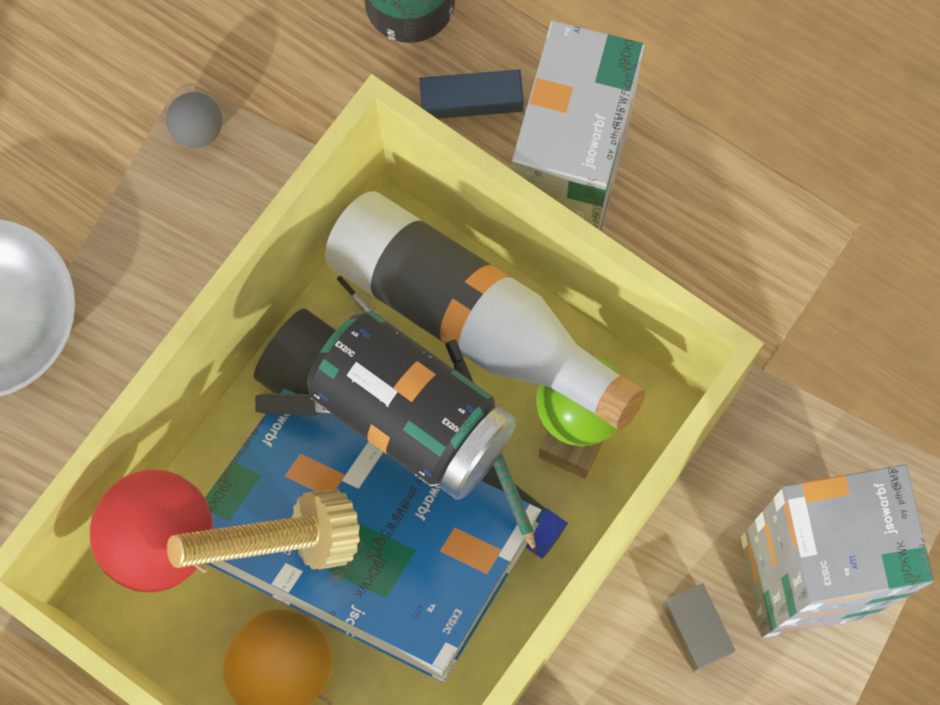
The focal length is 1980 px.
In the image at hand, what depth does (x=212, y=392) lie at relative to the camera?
1354mm

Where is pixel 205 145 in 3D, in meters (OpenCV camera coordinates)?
(-0.188, -0.147, 1.411)

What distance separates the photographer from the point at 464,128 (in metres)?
1.431

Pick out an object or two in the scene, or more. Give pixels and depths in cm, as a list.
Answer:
- bolt (306, 531): 121.7 cm

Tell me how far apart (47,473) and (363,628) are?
287 mm

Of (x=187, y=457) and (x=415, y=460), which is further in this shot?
(x=187, y=457)

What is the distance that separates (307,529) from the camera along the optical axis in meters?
1.216

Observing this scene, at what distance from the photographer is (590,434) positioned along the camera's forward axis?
129.1cm

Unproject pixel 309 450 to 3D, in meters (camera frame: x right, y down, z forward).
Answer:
(-0.105, 0.064, 1.298)

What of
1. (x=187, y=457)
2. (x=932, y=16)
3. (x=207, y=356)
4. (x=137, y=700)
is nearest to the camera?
(x=137, y=700)

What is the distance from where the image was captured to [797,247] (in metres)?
1.407

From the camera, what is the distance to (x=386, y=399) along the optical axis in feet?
3.953

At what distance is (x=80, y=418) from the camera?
1384mm

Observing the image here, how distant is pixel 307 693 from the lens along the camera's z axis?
1.279 metres

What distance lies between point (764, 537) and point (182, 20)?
0.571 meters

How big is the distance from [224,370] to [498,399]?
0.625 ft

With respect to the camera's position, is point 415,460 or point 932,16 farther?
point 932,16

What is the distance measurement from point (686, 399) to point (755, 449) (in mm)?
59
